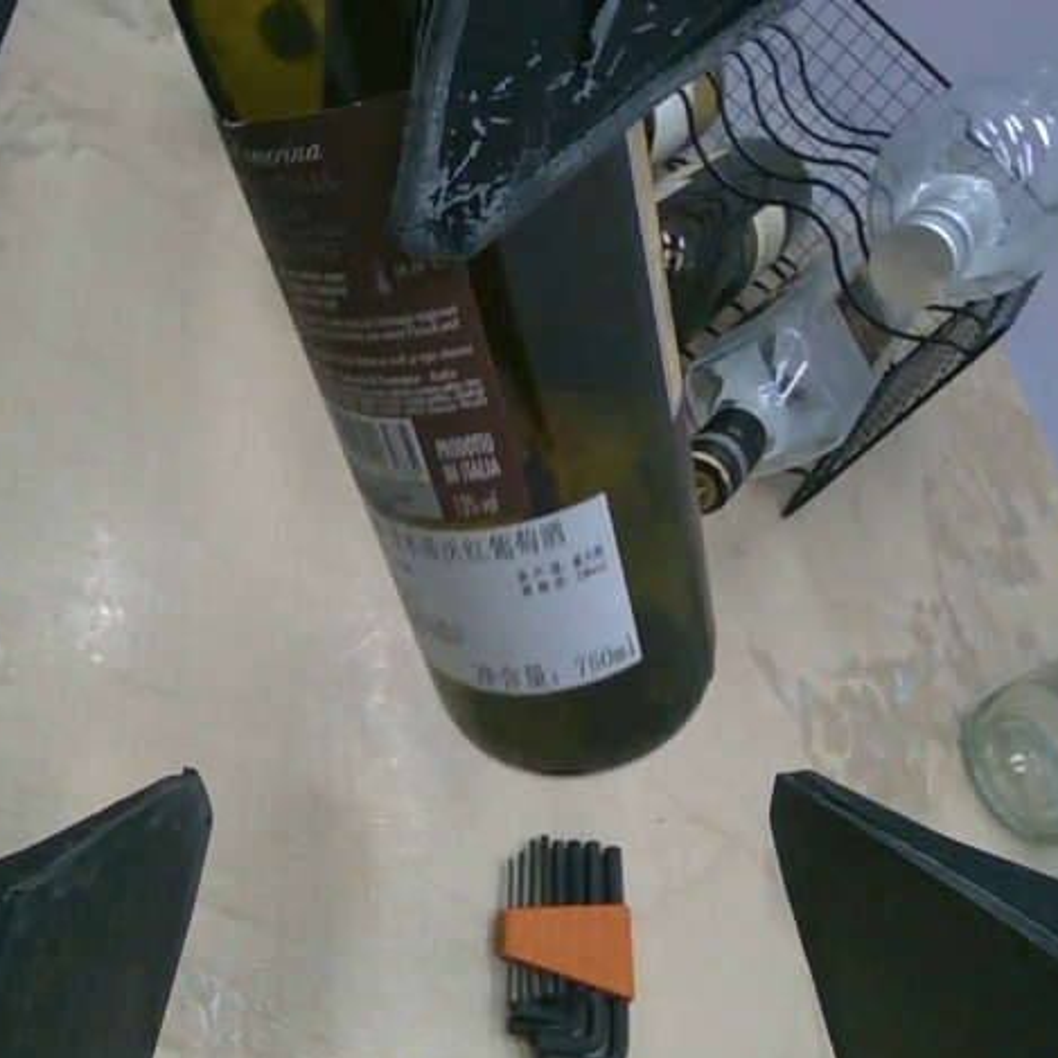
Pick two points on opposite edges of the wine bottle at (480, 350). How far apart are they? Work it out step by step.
True size ~ 6.6 cm
Edges: (327, 410), (659, 281)
Apparent size = sqrt((659 - 327)**2 + (410 - 281)**2) = 356 px
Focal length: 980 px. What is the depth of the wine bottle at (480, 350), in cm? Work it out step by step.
Distance = focal length * true size / apparent size = 980 * 6.6 / 356 = 18.2 cm
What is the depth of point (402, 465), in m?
0.184
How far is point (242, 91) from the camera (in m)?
0.151
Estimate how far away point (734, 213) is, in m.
0.491
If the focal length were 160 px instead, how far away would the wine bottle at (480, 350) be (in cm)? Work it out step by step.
Distance = focal length * true size / apparent size = 160 * 6.6 / 356 = 3.0 cm
